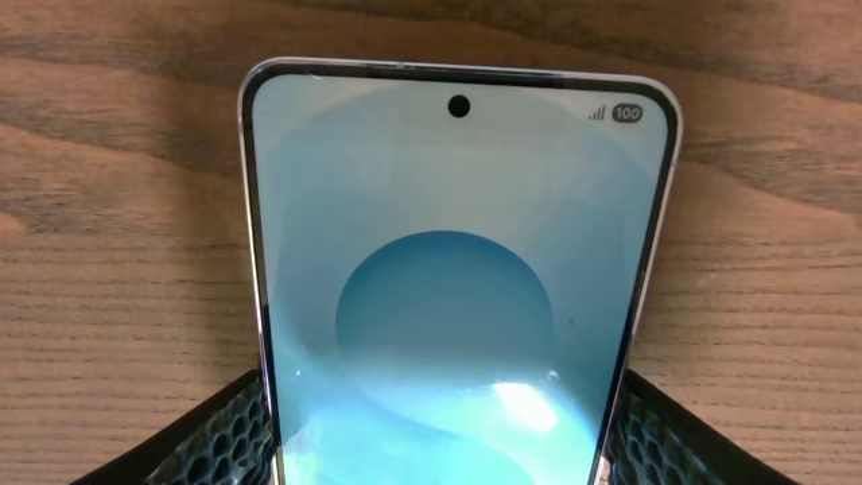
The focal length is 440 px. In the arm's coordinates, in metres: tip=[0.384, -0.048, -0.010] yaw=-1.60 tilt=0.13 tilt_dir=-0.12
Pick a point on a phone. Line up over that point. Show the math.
Phone: at (455, 186)
Going straight down, the gripper lands at: (429, 398)
Error right in the image ~ 0.004 m
Error up in the image ~ 0.048 m
Image right, in the arm's axes = (cos(yaw), sin(yaw)) = (cos(-1.60), sin(-1.60)) = (-0.029, -1.000)
Image up, in the arm's axes = (-sin(yaw), cos(yaw)) = (1.000, -0.029)
Move = error right * image right + error up * image up = 0.004 * (-0.029, -1.000) + 0.048 * (1.000, -0.029) = (0.048, -0.005) m
Goal = tip + move = (0.384, -0.048) + (0.048, -0.005) = (0.432, -0.053) m
Length of the move = sqrt(0.048**2 + (-0.005)**2) = 0.048 m
Already lined up (within 0.02 m)? 0.048 >= 0.02, so no
